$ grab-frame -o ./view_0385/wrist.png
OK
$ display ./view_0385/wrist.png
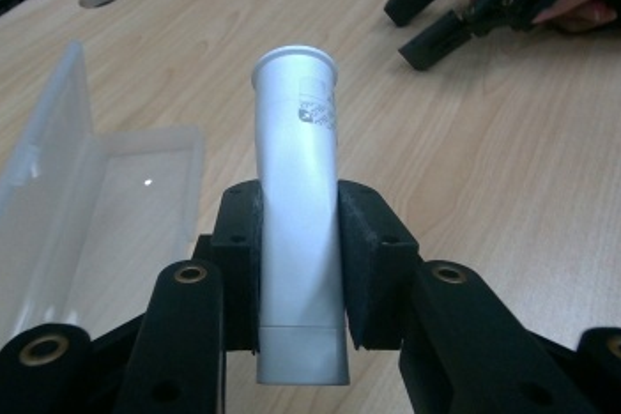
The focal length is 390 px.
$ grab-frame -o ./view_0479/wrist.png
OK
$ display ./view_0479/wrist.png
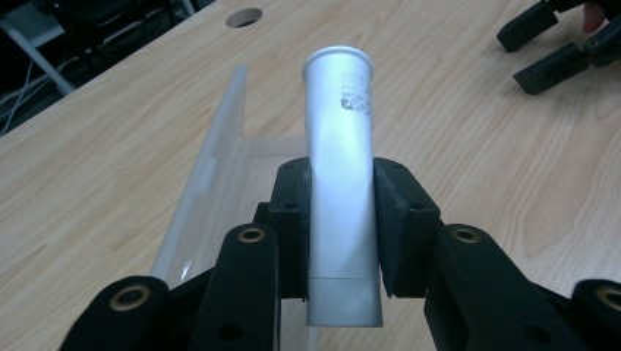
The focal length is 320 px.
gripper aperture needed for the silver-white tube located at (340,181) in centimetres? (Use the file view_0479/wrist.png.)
1.8cm

